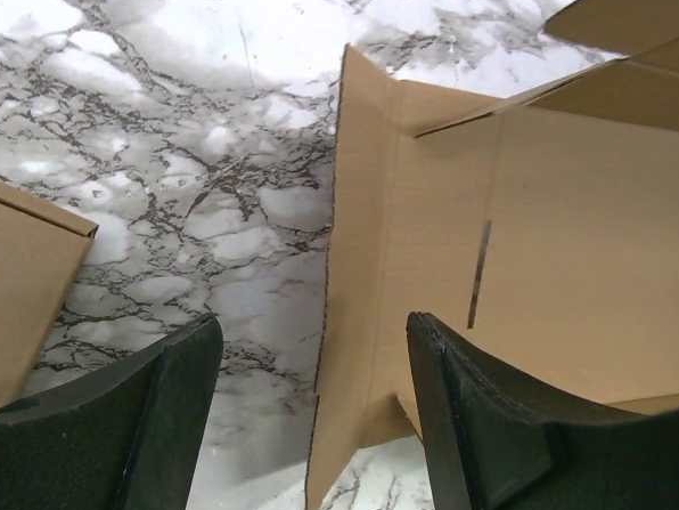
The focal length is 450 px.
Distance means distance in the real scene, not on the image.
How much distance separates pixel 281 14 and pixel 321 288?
0.471ft

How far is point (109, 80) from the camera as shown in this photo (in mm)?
186

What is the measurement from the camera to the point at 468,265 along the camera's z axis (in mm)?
235

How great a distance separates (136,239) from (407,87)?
5.15 inches

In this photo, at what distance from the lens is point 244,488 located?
0.638ft

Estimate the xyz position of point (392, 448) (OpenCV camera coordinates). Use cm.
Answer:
(2.9, 10.5, 23.8)

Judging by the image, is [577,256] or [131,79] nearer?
[131,79]

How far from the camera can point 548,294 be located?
0.262m

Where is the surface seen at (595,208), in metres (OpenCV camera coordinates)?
(0.150, -0.027, 0.262)

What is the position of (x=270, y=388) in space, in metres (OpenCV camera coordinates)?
(-0.032, 0.062, 0.207)

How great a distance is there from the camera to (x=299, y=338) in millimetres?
217

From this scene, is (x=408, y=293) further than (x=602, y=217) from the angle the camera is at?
No

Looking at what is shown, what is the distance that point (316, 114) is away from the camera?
0.238 meters

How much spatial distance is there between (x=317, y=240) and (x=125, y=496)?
6.37 inches

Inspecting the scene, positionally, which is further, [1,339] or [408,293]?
[408,293]

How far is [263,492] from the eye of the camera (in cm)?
19.9

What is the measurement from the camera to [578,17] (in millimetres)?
124

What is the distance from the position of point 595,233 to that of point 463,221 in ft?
0.323

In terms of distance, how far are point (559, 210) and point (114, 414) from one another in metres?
0.246

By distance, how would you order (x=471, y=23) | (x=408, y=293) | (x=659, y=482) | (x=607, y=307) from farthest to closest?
(x=471, y=23), (x=607, y=307), (x=408, y=293), (x=659, y=482)

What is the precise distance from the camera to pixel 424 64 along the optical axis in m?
0.284

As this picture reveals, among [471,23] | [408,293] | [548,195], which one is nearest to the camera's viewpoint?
[408,293]

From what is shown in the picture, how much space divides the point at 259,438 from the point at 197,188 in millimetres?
117
